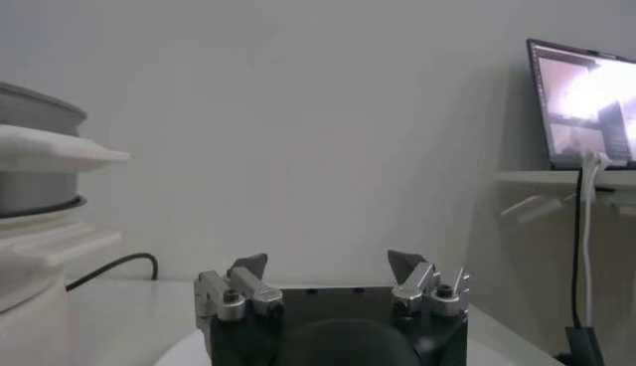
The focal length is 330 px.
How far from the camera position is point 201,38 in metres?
0.52

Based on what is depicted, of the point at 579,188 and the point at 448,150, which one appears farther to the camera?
the point at 448,150

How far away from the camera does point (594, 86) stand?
0.62 m

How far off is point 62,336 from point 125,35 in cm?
44.3

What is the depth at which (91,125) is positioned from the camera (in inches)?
19.83

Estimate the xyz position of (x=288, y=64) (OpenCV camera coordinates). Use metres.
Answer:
(-0.054, -0.211, 0.554)

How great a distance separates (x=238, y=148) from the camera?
1.790 feet

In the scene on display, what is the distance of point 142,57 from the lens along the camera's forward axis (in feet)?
1.67

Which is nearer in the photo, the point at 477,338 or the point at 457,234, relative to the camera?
the point at 477,338

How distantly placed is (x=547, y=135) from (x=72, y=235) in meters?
0.66

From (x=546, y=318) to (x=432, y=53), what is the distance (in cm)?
58.0

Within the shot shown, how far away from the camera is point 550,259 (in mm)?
671

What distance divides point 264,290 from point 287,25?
1.674 feet

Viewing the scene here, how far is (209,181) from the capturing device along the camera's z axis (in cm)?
53.9

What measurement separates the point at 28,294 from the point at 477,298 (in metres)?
0.68

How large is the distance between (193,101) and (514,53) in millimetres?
607

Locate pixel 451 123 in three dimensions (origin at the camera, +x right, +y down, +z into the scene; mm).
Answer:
(249, -123, 620)

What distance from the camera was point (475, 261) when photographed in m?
0.64

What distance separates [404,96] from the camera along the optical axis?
1.965 feet

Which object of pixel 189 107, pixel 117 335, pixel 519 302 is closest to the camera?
pixel 117 335

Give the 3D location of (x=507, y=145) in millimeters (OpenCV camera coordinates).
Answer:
(371, -85, 645)

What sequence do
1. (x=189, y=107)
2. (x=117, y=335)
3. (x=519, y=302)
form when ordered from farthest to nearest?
(x=519, y=302)
(x=189, y=107)
(x=117, y=335)

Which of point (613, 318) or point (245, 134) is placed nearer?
point (245, 134)
